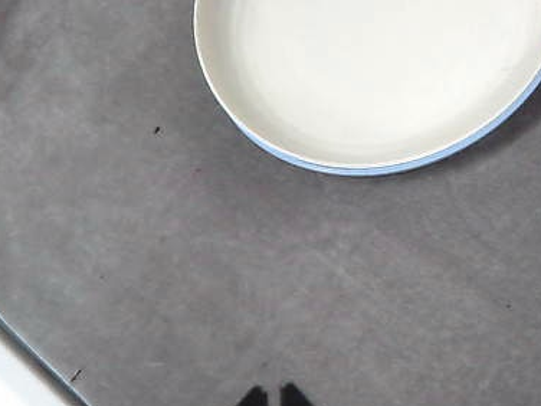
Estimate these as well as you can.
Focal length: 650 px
The real-world distance between point (229, 69) and point (19, 278) is approximately 7.2 inches.
Point (58, 291) sits 15.5 inches from the camera.
Point (229, 69) lies at roughly 15.6 inches from the camera.
The vector from point (58, 291) to point (350, 136) has a length of 7.8 inches.
Looking through the camera, point (19, 278) is about 15.9 inches away.
